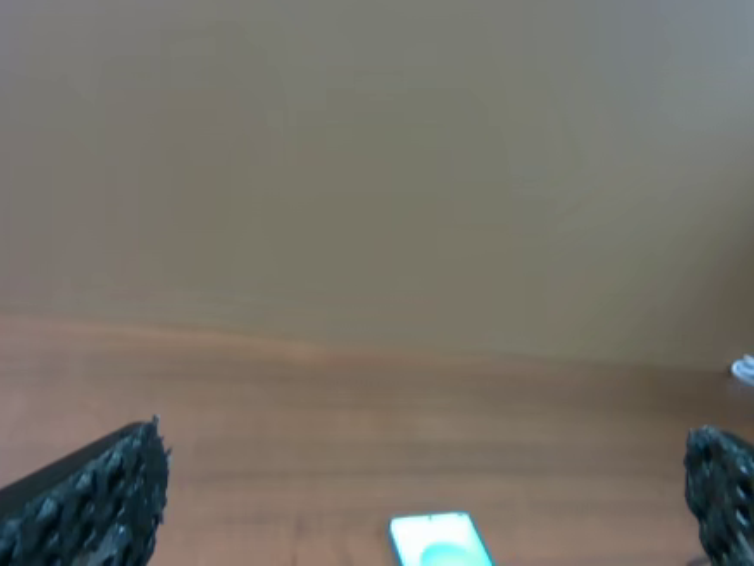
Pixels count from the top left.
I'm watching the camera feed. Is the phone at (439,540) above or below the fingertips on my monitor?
below
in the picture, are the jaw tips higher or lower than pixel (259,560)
higher
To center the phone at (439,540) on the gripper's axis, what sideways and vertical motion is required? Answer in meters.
right by 0.001 and down by 0.301
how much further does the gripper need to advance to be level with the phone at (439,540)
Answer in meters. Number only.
0.209
